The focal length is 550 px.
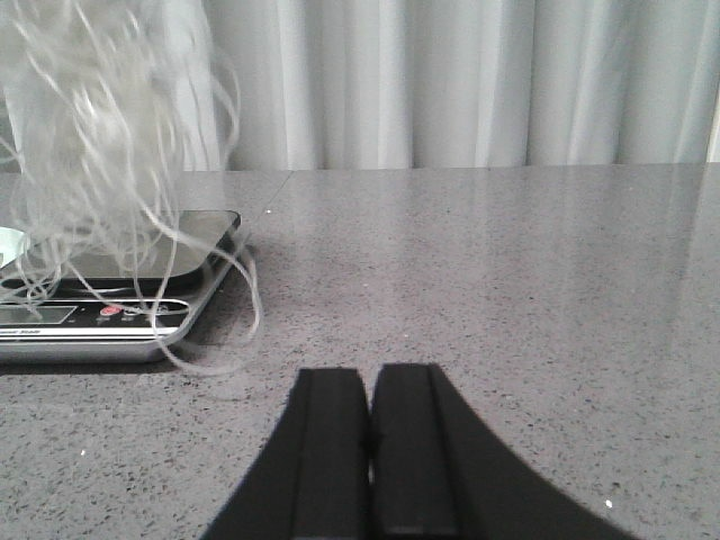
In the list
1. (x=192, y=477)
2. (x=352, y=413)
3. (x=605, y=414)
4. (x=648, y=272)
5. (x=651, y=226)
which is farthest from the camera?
(x=651, y=226)

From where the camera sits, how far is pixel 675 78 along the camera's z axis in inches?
29.03

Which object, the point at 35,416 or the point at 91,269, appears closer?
the point at 35,416

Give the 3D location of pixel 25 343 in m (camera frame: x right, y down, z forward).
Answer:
(-0.187, 0.049, 0.315)

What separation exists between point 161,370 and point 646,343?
28.5cm

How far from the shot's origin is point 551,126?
77.1 centimetres

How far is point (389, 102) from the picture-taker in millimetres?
758

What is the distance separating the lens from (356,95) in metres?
0.779

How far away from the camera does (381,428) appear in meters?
0.088

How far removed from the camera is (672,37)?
2.365 ft

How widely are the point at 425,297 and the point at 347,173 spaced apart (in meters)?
0.402

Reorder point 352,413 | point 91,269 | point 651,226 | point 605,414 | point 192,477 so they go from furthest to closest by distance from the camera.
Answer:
point 651,226
point 91,269
point 605,414
point 192,477
point 352,413

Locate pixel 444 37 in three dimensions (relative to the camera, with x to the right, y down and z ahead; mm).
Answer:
(118, -293, 745)

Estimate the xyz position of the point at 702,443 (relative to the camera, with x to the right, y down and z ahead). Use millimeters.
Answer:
(156, 84, 252)

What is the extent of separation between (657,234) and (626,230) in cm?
2.6

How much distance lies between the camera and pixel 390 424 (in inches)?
3.49

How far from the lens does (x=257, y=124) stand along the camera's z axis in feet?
2.646

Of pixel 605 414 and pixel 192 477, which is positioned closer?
pixel 192 477

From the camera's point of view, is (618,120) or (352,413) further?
(618,120)

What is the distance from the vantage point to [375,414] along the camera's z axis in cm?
9.3

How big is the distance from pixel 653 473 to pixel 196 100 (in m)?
0.713

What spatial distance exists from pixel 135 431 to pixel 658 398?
0.261m
